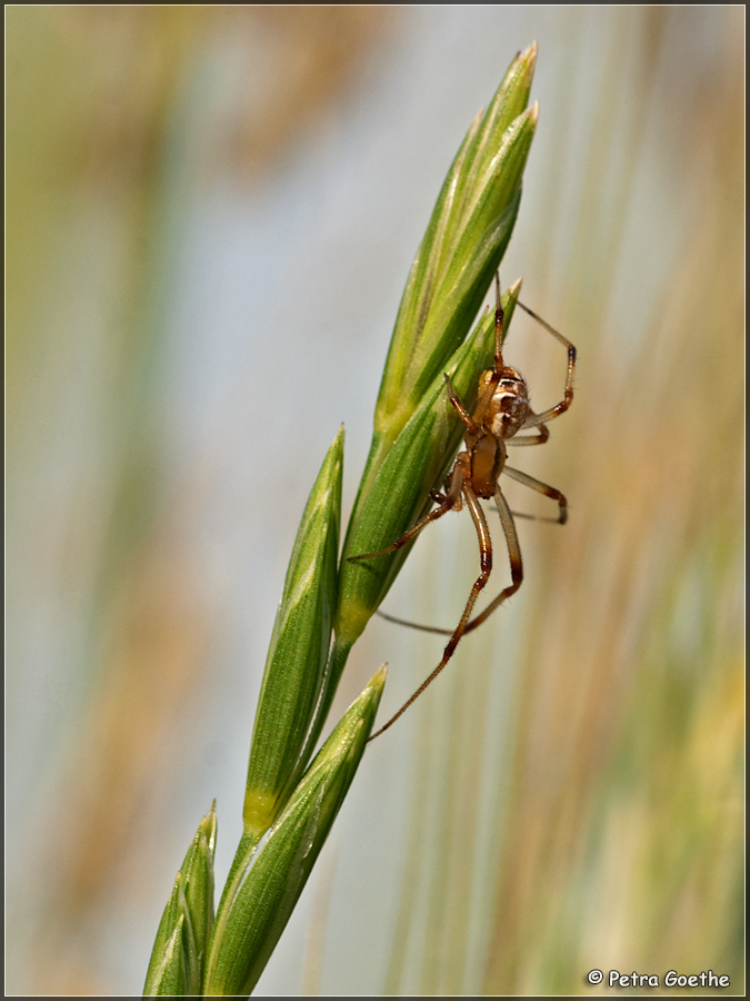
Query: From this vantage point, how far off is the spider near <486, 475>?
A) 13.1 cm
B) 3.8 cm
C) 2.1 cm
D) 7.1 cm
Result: B
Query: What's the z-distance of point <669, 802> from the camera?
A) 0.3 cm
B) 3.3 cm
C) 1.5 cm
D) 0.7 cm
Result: B
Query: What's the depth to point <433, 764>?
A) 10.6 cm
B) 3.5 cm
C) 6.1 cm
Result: B
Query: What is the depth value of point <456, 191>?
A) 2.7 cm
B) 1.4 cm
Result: A
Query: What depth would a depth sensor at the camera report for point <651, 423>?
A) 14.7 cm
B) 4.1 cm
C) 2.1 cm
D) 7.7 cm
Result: B
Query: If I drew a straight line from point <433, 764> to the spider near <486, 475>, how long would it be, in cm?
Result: 0.9 cm
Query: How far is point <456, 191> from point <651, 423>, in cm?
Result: 1.6 cm
